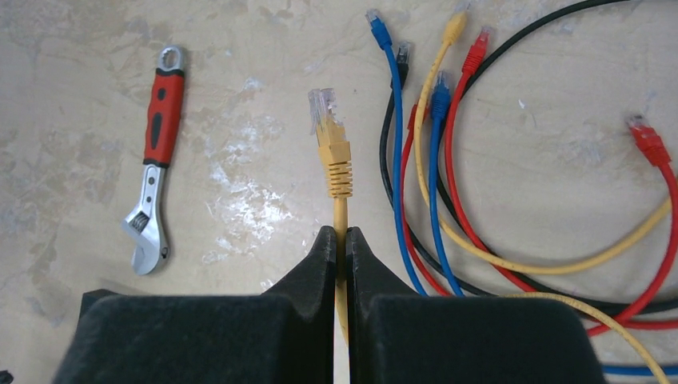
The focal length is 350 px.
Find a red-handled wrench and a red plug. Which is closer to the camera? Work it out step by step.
Red-handled wrench: pixel (142, 223), depth ≈ 38.0 cm
Red plug: pixel (479, 48), depth ≈ 28.9 cm
Comparison: 28.9 < 38.0
Closer: red plug
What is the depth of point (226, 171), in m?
0.367
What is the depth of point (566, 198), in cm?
27.7
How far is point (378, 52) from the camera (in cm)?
32.4
